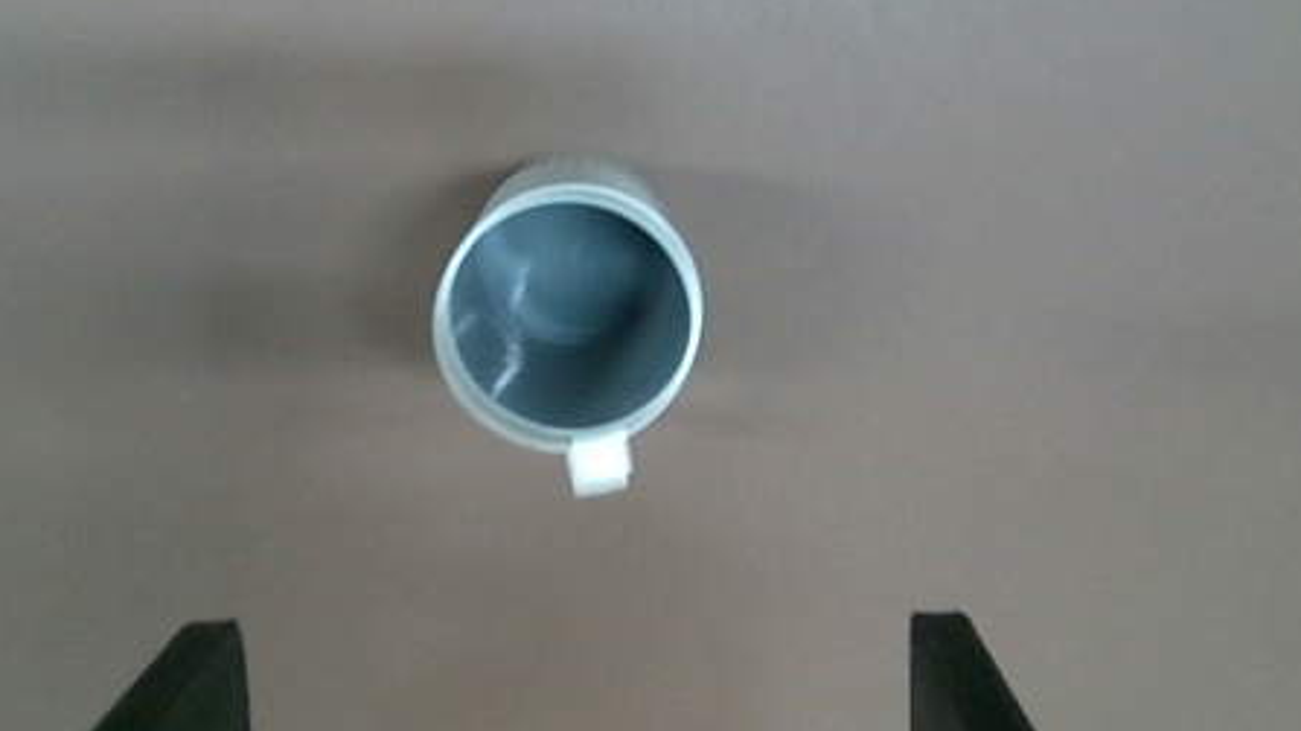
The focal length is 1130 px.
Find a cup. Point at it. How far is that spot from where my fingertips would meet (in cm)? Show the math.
Where the fingertips would meet: pixel (579, 636), depth ≈ 16.4 cm
Cup: pixel (571, 304), depth ≈ 44.4 cm
Ahead = object depth - fingertip depth = 44.4 - 16.4 = 28.0 cm
Right of the fingertips ≈ -2.1 cm
Down from the fingertips ≈ -2.9 cm
Distance = √(ahead² + right² + down²) = √(28.0² + (-2.1)² + (-2.9)²) = 28.2 cm
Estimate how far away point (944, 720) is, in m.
0.13
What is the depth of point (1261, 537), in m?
0.48
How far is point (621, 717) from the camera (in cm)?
48.4
